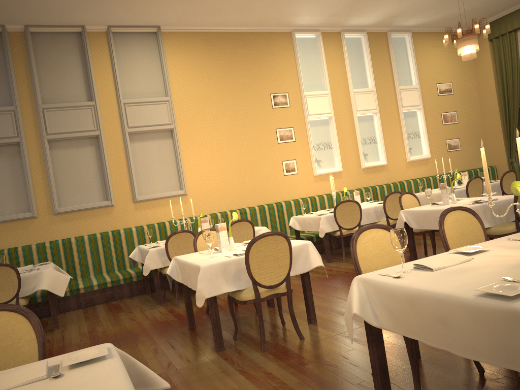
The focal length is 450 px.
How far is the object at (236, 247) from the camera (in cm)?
472.2
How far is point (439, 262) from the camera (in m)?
2.367
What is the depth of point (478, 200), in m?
5.505
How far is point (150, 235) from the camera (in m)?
6.769
